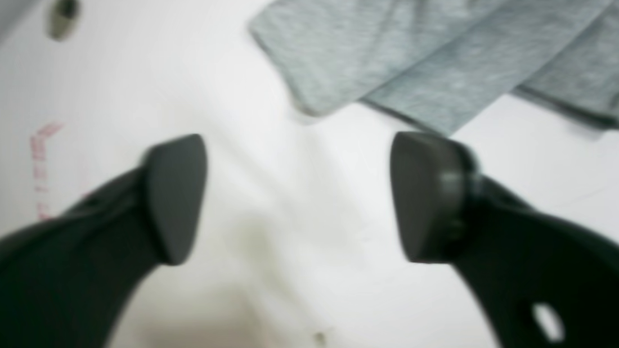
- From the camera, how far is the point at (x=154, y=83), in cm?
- About 34.6cm.
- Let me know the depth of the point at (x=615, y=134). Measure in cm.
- About 16.4cm.
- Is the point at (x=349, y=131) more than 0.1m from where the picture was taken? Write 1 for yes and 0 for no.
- 1
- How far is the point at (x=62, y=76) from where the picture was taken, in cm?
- About 43.1cm.
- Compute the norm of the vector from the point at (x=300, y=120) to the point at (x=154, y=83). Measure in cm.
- About 20.0cm.
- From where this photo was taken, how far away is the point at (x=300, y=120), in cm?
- About 25.7cm.
